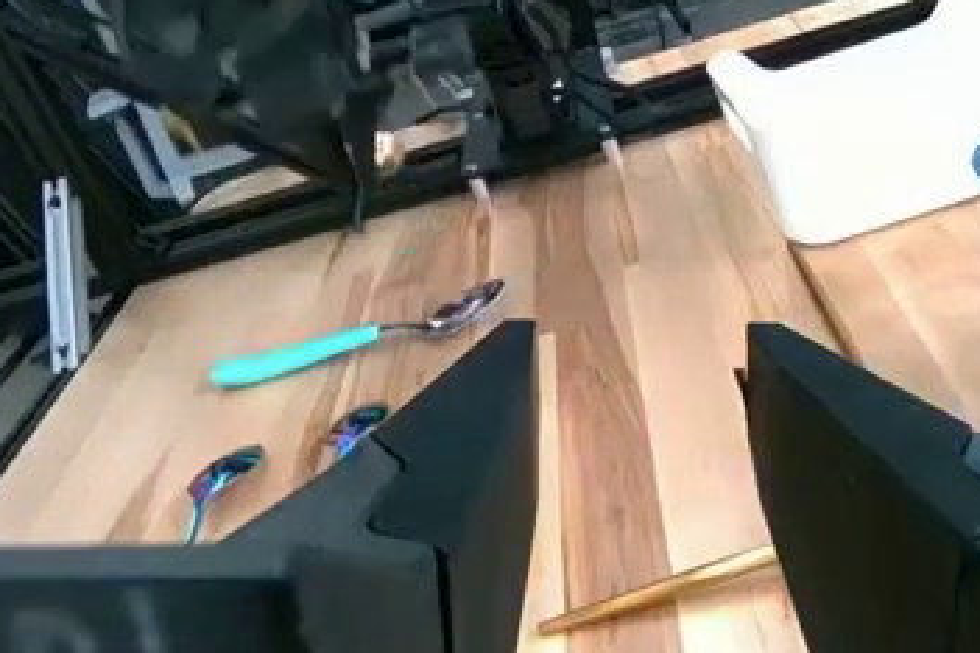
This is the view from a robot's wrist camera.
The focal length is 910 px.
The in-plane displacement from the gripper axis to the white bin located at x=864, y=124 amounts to 145 mm to the right and 76 mm down.
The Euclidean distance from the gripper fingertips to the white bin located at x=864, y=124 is 400 mm.
